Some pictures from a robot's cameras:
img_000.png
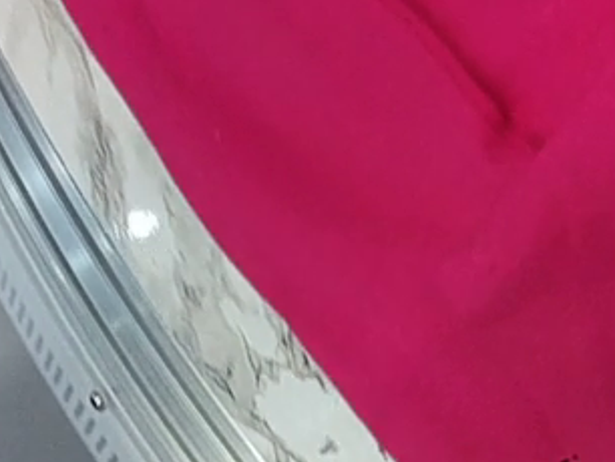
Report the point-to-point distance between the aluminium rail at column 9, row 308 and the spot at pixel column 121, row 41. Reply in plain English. About 0.205m, straight-line.
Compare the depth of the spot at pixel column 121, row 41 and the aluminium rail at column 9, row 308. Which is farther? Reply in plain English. My answer is the aluminium rail at column 9, row 308.
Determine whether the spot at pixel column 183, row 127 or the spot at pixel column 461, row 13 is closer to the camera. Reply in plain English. The spot at pixel column 461, row 13 is nearer the lens.
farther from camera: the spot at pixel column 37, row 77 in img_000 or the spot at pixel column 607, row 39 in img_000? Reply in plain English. The more distant is the spot at pixel column 37, row 77 in img_000.
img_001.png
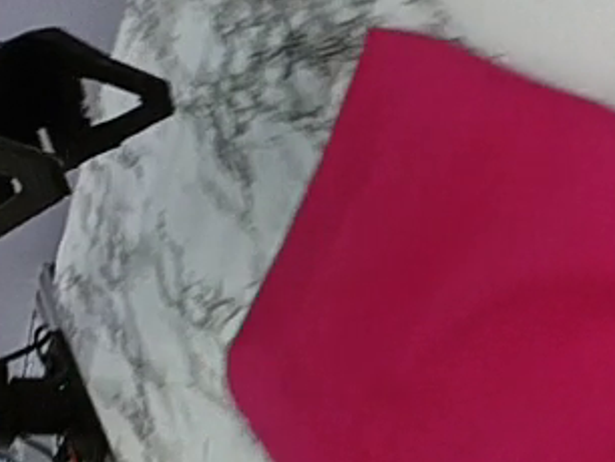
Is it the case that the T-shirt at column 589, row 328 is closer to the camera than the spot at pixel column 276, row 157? Yes.
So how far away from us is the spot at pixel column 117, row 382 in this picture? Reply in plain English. Maybe 0.594m.
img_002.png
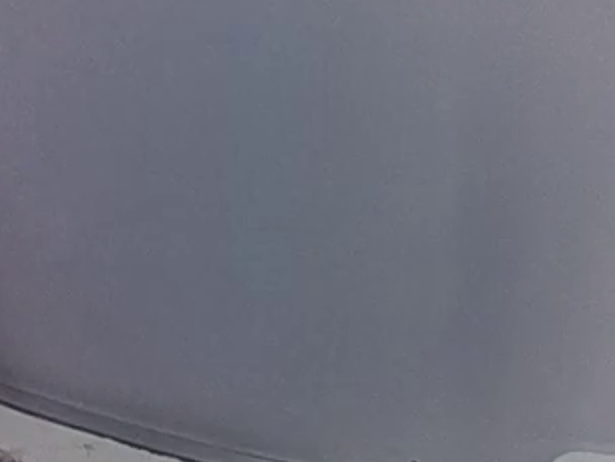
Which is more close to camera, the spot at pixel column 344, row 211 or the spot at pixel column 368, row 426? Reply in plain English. The spot at pixel column 344, row 211 sits closer.
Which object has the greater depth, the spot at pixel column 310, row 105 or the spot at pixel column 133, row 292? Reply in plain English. The spot at pixel column 133, row 292 is the more distant one.
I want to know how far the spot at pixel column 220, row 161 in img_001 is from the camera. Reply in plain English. Maybe 0.470m.
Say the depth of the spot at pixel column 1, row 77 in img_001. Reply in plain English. It's about 0.285m away.
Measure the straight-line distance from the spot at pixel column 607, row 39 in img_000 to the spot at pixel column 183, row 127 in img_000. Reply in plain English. Roughly 0.135m.
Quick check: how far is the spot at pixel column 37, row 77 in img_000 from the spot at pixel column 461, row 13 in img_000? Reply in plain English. Around 0.212m, point to point.
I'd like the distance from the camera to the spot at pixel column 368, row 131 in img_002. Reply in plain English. Its depth is about 0.427m.
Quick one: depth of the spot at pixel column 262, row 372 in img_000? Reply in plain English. The camera is 0.239m from the spot at pixel column 262, row 372 in img_000.
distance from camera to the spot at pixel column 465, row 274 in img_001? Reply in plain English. The spot at pixel column 465, row 274 in img_001 sits about 0.267m away.
